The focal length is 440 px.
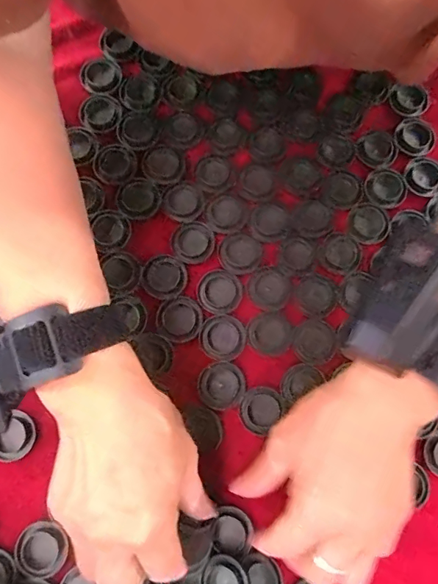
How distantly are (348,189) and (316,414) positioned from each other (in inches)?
7.43

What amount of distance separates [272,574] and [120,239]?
251mm

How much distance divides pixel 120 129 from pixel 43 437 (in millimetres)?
236

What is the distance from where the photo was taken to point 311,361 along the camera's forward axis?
313 millimetres

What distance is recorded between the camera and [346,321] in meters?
0.318

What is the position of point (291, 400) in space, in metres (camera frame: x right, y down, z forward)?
(0.051, 0.076, 0.306)

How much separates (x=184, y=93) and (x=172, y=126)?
31mm

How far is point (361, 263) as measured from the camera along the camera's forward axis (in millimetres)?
329

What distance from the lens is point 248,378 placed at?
0.311 meters

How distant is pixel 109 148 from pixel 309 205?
0.533 feet

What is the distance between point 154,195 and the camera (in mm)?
333

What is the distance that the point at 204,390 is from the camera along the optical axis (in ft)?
1.009

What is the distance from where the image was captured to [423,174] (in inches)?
13.87

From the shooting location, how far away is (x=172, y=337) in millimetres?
311

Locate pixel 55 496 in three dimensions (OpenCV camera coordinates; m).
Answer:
(-0.086, 0.107, 0.228)

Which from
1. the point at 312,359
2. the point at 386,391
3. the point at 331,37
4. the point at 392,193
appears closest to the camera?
the point at 386,391

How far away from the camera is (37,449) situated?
296 millimetres

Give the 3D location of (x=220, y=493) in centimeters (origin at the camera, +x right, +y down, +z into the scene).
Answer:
(0.1, 13.6, 29.2)

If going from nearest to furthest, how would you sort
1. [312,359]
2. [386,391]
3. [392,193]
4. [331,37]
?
[386,391] → [331,37] → [312,359] → [392,193]

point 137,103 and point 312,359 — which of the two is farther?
point 137,103

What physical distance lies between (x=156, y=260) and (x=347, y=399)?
0.168 meters

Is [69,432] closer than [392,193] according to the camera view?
Yes

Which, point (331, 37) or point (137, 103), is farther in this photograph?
point (137, 103)
